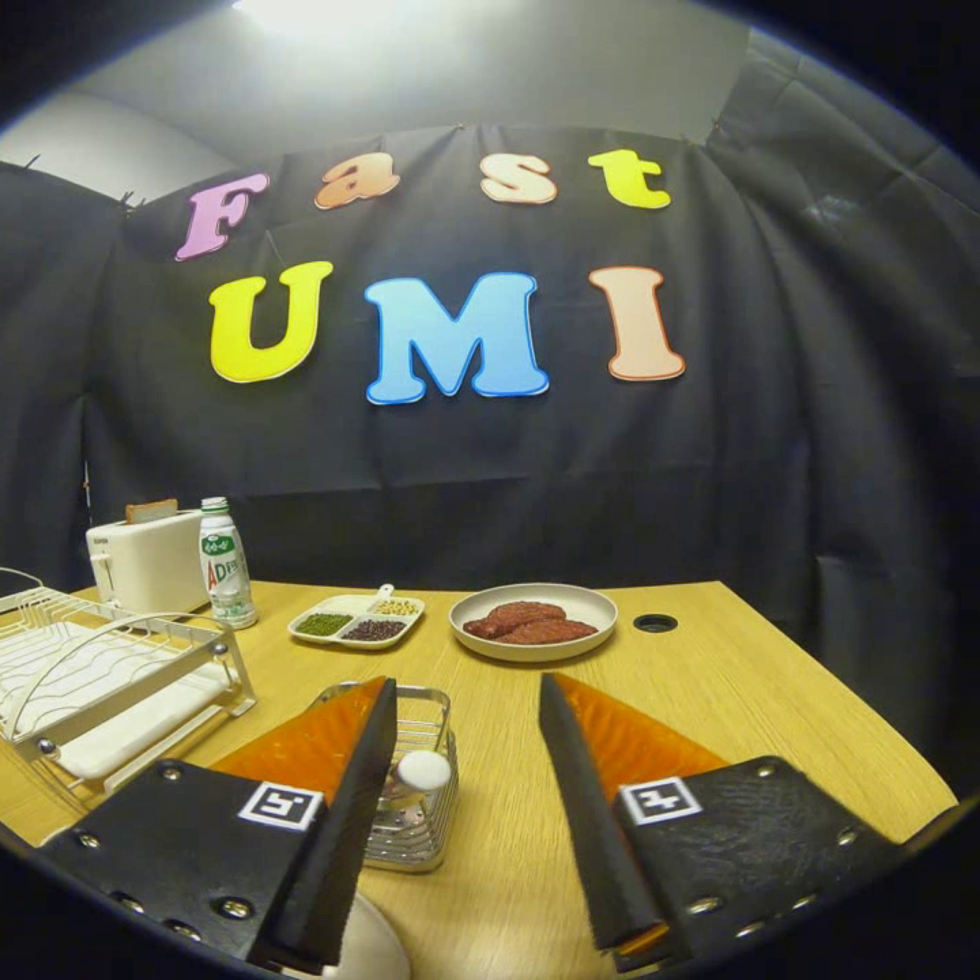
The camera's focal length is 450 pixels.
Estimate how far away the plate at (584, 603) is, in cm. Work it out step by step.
True size ≈ 20.0 cm
Opposite edges: (449, 622), (614, 622)
Size in pixels = 614 - 449 = 165 px
Depth = focal length * true size / size in pixels = 450 * 20.0 / 165 = 54.5 cm
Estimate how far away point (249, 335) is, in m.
0.788
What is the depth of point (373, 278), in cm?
78.1
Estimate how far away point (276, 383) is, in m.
0.800
